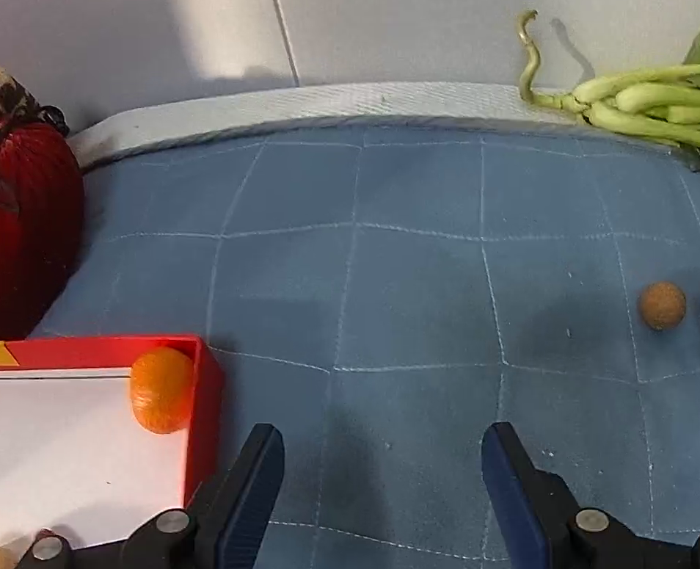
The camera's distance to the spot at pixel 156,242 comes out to 24.7cm.
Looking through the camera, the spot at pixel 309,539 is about 14.5cm away.
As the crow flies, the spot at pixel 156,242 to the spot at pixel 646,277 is 26.2cm.
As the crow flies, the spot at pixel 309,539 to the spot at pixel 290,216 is 15.8cm.
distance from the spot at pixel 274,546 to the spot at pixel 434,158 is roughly 21.1cm
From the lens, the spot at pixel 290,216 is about 23.6cm away.
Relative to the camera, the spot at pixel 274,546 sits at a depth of 14.5cm.
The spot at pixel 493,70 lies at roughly 28.7cm from the camera.
